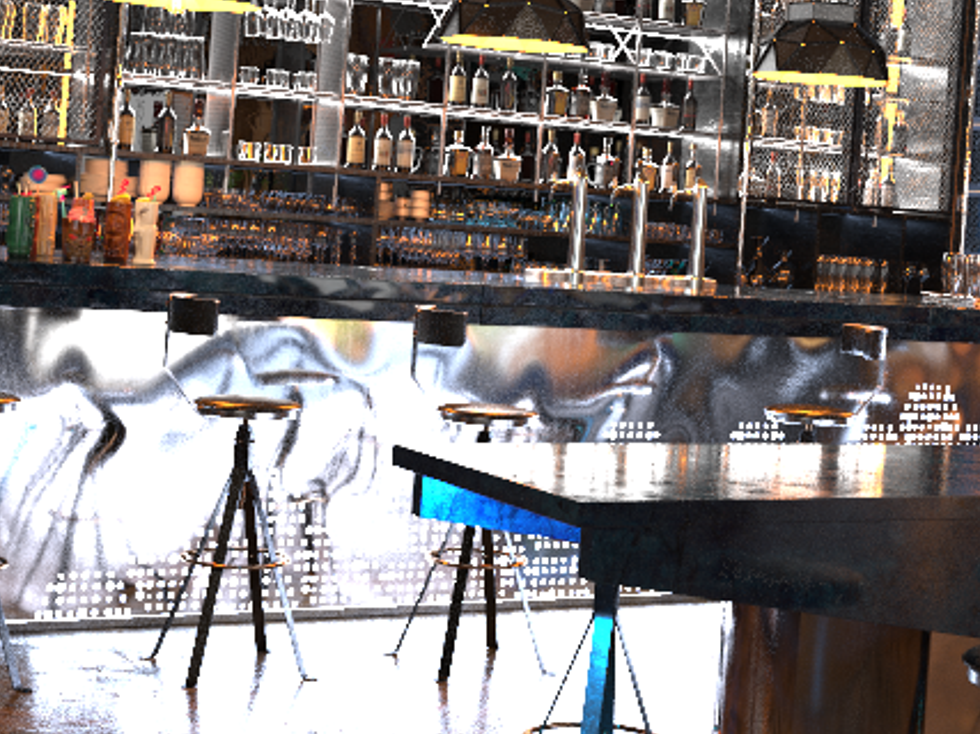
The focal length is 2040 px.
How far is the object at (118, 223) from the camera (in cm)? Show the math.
Endpoints: (121, 183), (118, 264)
Physical span ~ 27.1 cm
Span in pixels = sqrt((121 - 118)**2 + (264 - 183)**2) = 81 px
Distance = focal length * physical span / span in pixels = 2040 * 27.1 / 81 = 682.5 cm
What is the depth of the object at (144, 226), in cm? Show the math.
Endpoints: (148, 195), (141, 266)
Physical span ~ 23.5 cm
Span in pixels = sqrt((148 - 141)**2 + (266 - 195)**2) = 71 px
Distance = focal length * physical span / span in pixels = 2040 * 23.5 / 71 = 675.2 cm
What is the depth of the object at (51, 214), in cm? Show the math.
Endpoints: (50, 170), (33, 261)
Physical span ~ 30.7 cm
Span in pixels = sqrt((50 - 33)**2 + (261 - 170)**2) = 93 px
Distance = focal length * physical span / span in pixels = 2040 * 30.7 / 93 = 673.4 cm
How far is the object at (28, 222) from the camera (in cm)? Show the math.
Endpoints: (29, 173), (29, 260)
Physical span ~ 28.5 cm
Span in pixels = 260 - 173 = 87 px
Distance = focal length * physical span / span in pixels = 2040 * 28.5 / 87 = 668.3 cm
